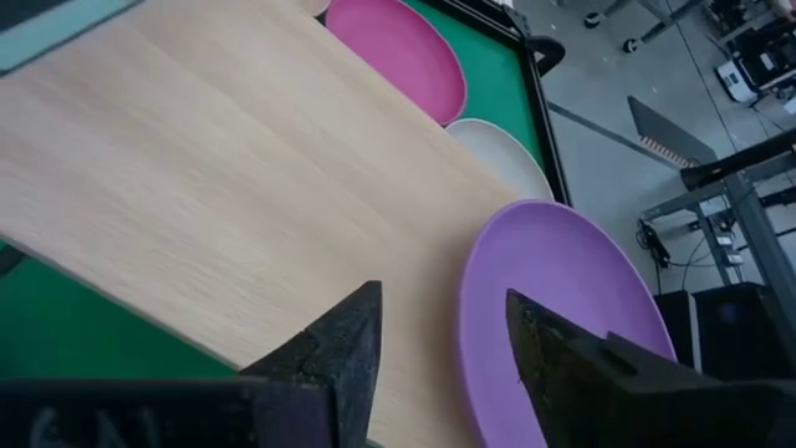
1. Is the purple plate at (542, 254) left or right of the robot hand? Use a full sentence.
Measured against the claw, the purple plate at (542, 254) lies right.
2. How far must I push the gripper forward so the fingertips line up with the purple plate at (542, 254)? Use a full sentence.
The approach depth from the fingertips to the purple plate at (542, 254) is about 16.0 centimeters.
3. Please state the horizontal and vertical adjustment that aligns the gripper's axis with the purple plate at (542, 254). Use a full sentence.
The sideways and vertical offset from the gripper's axis to the purple plate at (542, 254) is 8.9 centimeters to the right and 6.0 centimeters down.
